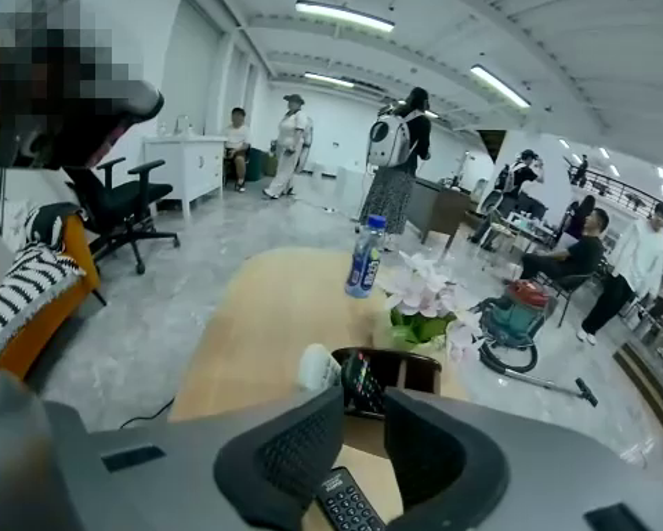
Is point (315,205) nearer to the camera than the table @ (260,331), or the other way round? The table @ (260,331) is closest.
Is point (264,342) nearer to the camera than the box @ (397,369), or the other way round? The box @ (397,369) is closest.
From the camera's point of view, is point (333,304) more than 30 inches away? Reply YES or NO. NO
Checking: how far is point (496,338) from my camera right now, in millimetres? The depth is 1041 millimetres.
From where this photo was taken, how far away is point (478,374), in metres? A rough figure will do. Point (478,374) sits about 0.87 metres away.
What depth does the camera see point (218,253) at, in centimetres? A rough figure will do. Approximately 149 centimetres.
